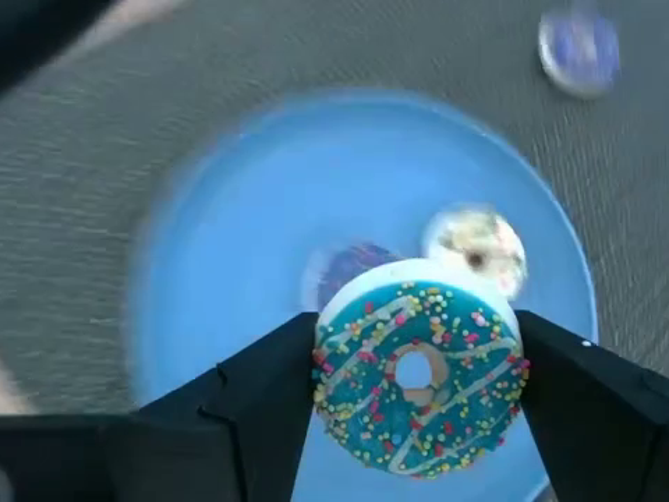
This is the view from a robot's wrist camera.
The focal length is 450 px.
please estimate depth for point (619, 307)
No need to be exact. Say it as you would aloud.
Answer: twenty-five centimetres
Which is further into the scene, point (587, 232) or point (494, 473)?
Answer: point (587, 232)
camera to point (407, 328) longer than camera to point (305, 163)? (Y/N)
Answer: N
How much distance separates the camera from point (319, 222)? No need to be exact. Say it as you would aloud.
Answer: twenty-three centimetres
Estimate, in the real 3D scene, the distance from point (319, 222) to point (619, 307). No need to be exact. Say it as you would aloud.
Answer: eighteen centimetres
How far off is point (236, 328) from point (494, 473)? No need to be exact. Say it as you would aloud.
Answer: thirteen centimetres
